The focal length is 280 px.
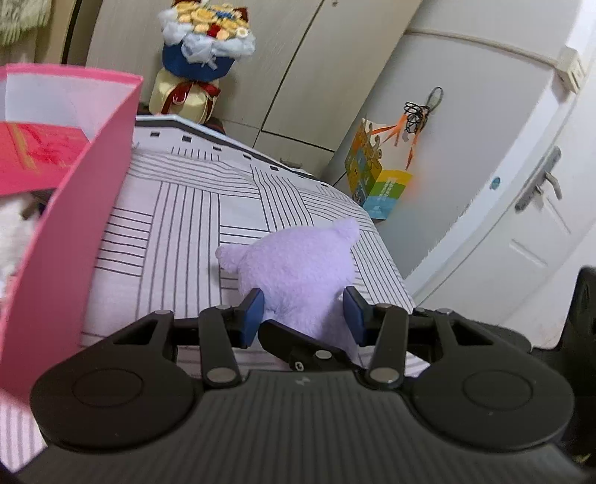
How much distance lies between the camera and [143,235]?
0.763 feet

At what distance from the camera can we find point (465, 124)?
1.984 ft

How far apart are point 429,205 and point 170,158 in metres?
0.63

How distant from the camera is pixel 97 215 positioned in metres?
0.17

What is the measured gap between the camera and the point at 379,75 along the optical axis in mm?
989

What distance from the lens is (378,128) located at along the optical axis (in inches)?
30.23

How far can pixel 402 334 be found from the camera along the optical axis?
0.08 m

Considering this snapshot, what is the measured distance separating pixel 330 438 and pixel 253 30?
0.97m

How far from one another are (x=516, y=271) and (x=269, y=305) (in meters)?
1.06

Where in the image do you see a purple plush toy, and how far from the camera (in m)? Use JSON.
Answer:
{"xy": [298, 268], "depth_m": 0.160}

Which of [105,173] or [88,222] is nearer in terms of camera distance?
[88,222]

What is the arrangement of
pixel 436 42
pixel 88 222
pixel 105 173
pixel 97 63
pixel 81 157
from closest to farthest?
pixel 81 157, pixel 88 222, pixel 105 173, pixel 97 63, pixel 436 42

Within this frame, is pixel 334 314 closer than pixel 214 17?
Yes

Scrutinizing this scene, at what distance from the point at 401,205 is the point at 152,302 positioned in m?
0.73

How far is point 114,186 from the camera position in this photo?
21.8 centimetres

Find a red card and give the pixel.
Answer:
[34,153]

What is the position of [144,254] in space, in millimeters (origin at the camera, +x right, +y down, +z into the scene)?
(-139, 22, 219)

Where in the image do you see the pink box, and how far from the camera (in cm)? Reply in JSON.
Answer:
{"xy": [75, 209], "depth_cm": 11.5}

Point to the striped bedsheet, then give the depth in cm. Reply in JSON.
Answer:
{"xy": [179, 209], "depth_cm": 28.0}

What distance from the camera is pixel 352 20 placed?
761mm

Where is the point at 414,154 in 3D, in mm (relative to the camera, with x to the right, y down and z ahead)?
(334, -225, 753)
